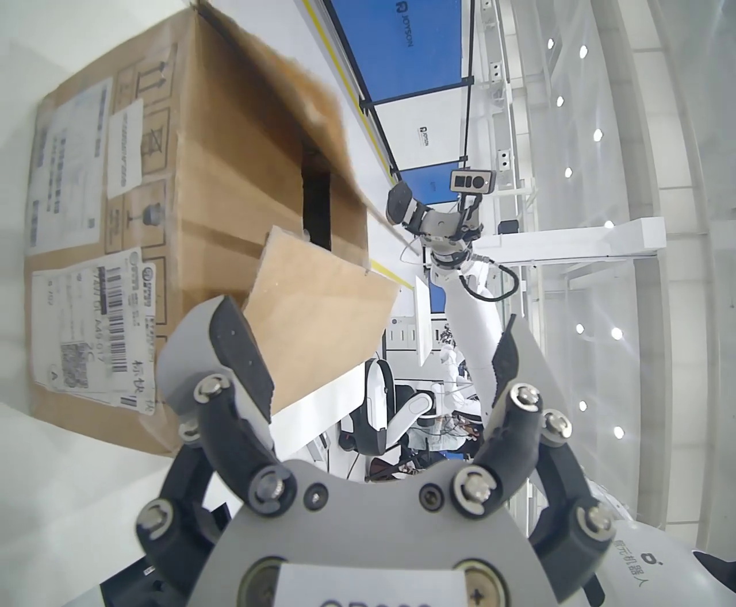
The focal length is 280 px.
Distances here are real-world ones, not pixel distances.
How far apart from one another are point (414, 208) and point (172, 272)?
34.9 cm

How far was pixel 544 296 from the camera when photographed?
6498mm

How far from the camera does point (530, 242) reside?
5342mm

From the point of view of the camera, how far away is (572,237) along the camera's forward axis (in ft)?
16.451

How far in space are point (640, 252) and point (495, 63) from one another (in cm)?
436.4

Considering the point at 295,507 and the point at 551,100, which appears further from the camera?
the point at 551,100

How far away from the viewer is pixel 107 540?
0.220 m

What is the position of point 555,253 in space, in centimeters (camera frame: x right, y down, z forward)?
(346.9, -96.2, 517.4)

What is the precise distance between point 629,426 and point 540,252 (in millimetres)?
3814

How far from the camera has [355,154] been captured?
2.671 m

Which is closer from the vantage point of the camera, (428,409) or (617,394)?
(428,409)

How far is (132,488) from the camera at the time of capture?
9.73 inches

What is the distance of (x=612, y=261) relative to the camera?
5164mm

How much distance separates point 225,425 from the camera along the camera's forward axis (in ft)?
0.231

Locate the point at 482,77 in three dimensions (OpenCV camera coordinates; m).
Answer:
(2.097, -4.410, 5.115)

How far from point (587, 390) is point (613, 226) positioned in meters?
3.588

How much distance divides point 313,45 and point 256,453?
2.621m

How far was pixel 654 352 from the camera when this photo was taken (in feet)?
14.606

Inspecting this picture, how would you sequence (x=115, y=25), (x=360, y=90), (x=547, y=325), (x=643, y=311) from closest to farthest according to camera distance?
(x=115, y=25)
(x=360, y=90)
(x=643, y=311)
(x=547, y=325)

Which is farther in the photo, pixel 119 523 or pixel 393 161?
pixel 393 161

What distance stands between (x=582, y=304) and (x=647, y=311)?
1.527m

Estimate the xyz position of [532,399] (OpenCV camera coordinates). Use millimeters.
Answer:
(47, 28, 80)

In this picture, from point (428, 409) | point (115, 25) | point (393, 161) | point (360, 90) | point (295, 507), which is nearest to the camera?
point (295, 507)
